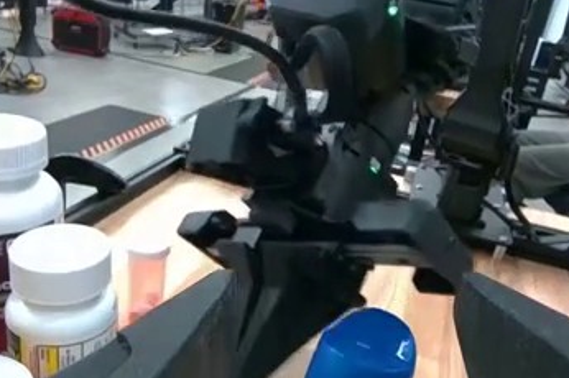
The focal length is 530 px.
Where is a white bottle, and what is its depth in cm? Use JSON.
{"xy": [61, 308], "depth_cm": 23.3}
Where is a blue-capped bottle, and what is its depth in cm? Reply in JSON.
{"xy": [360, 367], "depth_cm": 20.2}
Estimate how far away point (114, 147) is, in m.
2.918
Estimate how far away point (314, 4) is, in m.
0.236
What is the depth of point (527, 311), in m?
0.084
